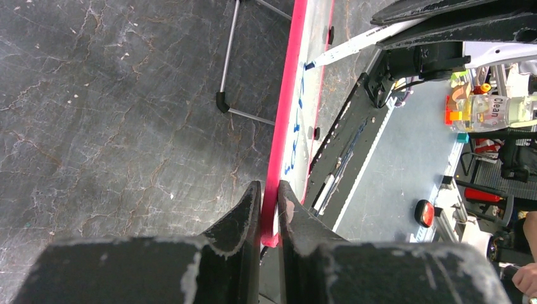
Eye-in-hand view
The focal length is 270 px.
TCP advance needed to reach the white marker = 3.6 inches
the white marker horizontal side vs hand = Right
